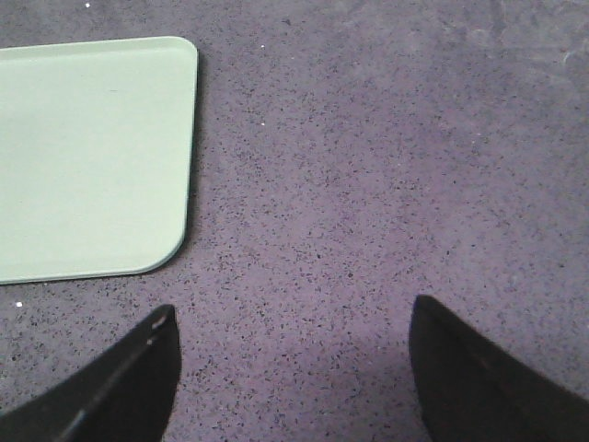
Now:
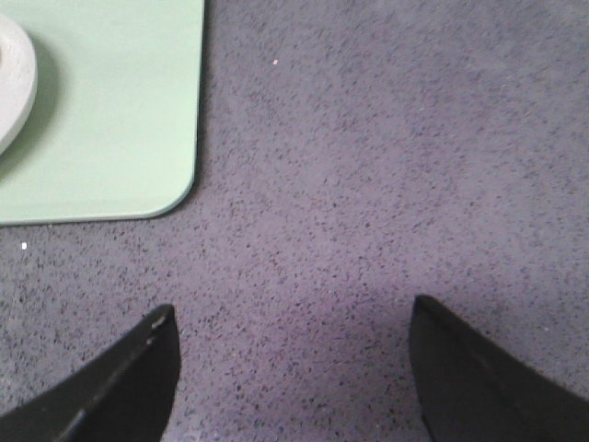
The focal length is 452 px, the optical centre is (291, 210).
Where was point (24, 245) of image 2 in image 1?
[19, 303]
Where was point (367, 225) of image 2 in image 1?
[350, 274]
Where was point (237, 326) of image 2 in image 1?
[225, 379]
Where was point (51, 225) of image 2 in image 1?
[46, 283]
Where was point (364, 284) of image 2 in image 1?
[348, 333]
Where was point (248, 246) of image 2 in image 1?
[235, 298]
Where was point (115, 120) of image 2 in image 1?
[111, 181]
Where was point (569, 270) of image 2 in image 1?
[543, 314]
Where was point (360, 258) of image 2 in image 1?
[344, 307]
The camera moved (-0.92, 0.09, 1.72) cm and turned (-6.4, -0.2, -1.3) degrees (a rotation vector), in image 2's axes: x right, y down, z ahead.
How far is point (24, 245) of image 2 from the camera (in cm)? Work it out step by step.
Match in image 1: (19, 303)
Lens distortion: small
With the camera's turn undone = (19, 303) rotated by (6.4, 0.2, 1.3) degrees = (24, 245)
Parallax in x = 24 - 24 = 0 px, too small to triangulate
Estimated depth: about 31.6 cm
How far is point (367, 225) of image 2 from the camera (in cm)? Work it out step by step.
Match in image 1: (350, 274)
Lens distortion: small
With the camera's turn undone = (350, 274) rotated by (6.4, 0.2, 1.3) degrees = (350, 224)
Parallax in x = 350 - 367 = -17 px
Pixels from centre = 350 - 291 = 59 px
Depth = (focal length * move right - pixels from centre * move ahead) / parallax = (452 * (-0.92) - 59 * 1.72) / (-17) = (-415.84 - 101.48) / (-17) = -517.32 / (-17) = 30.4 cm
